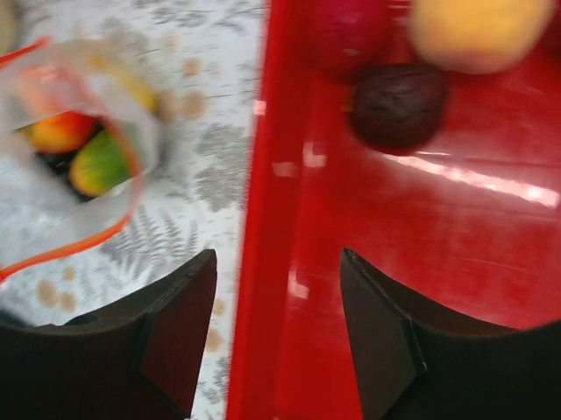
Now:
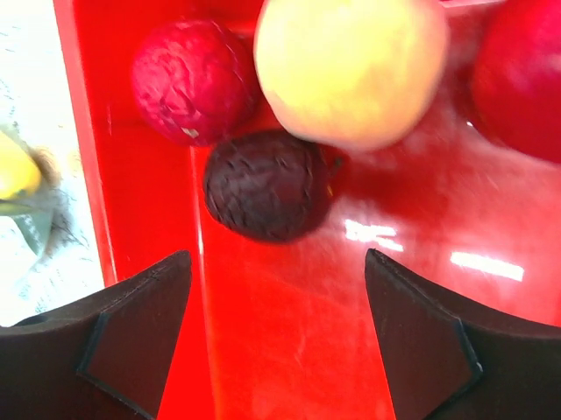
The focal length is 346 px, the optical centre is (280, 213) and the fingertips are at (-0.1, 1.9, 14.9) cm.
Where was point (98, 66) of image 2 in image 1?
out of view
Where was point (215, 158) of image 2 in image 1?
[365, 76]
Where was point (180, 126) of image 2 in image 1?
[342, 47]
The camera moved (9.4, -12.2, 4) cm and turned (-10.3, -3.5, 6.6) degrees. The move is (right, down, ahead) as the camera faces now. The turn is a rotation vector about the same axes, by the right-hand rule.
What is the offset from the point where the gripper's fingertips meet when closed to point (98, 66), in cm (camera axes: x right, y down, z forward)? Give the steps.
Match in image 1: out of view, so can't triangulate
Estimated depth ≈ 17.5 cm
Right of the camera ≈ -9.4 cm
Down from the camera ≈ -7.6 cm
Offset = (right, down, depth) - fingertips = (-9.4, -7.6, 17.5) - (-0.1, 1.9, 14.9) = (-9.3, -9.5, 2.6) cm
Between the fingers? no
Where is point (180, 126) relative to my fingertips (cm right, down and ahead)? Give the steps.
Match in image 1: (342, 47)
Lens distortion: small
With the camera's turn undone = (342, 47) rotated by (10.3, 3.5, -6.6) degrees = (347, -49)
Disparity in y = -49 - 126 = -175 px
Pixels from centre = -49 - 213 = -262 px
Depth = (focal length · move down - pixels from centre · move ahead) / disparity = (346 · (-12.2) - (-262) · 4) / (-175) = (-4221.2 - (-1048)) / (-175) = -3173.2 / (-175) = 18.1 cm
Right of the camera = (x - centre x) · depth / focal length = (180 - 280) · 18.1 / 346 = -5.2 cm
Down from the camera = (y - centre y) · depth / focal length = (126 - 213) · 18.1 / 346 = -4.6 cm
Offset = (right, down, depth) - fingertips = (-5.2, -4.6, 18.1) - (-0.1, 1.9, 14.9) = (-5.1, -6.5, 3.2) cm
Between the fingers? no
